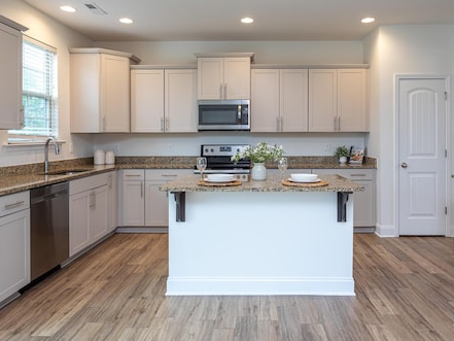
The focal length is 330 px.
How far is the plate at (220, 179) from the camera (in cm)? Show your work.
Opposite edges: (203, 179), (236, 179)
True size ≈ 25.8 cm
Apparent size = 236 − 203 = 33 px
Distance = focal length × true size / apparent size = 330 × 25.8 / 33 = 258.0 cm
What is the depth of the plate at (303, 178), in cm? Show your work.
Opposite edges: (288, 178), (320, 179)
True size ≈ 25.3 cm
Apparent size = √((320 − 288)² + (179 − 178)²) = 32 px
Distance = focal length × true size / apparent size = 330 × 25.3 / 32 = 260.9 cm
